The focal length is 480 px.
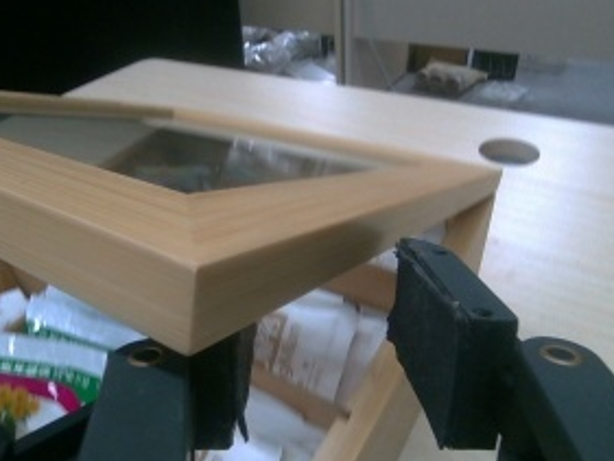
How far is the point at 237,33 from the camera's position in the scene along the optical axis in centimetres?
157.3

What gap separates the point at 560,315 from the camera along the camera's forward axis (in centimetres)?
28.2

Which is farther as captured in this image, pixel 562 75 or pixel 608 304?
pixel 562 75

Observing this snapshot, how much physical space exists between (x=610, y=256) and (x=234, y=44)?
1.477 meters

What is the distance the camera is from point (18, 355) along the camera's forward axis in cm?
17.8

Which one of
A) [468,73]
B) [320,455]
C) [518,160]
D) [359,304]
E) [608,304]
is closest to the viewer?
[320,455]

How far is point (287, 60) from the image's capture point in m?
2.299

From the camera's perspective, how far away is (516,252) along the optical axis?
327 millimetres

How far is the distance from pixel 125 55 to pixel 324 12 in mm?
804

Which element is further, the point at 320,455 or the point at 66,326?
the point at 66,326

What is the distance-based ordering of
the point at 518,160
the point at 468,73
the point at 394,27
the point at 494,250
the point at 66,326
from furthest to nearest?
the point at 468,73
the point at 394,27
the point at 518,160
the point at 494,250
the point at 66,326

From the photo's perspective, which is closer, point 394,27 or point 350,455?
point 350,455

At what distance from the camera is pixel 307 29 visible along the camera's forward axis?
179.8 cm

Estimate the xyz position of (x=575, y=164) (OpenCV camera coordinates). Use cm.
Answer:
(22.3, -5.4, 40.8)

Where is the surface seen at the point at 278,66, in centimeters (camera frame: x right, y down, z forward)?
(-13.8, -77.5, 226.5)

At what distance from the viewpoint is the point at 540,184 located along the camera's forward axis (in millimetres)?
390

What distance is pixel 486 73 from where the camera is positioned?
6.884 feet

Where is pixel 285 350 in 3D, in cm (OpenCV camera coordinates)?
(-1.0, 5.2, 20.5)

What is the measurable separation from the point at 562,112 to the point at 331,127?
170.8 centimetres

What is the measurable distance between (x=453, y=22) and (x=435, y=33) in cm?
6.3

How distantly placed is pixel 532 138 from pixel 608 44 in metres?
1.223

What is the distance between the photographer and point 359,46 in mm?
1785

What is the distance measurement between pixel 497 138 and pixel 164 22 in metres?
1.139
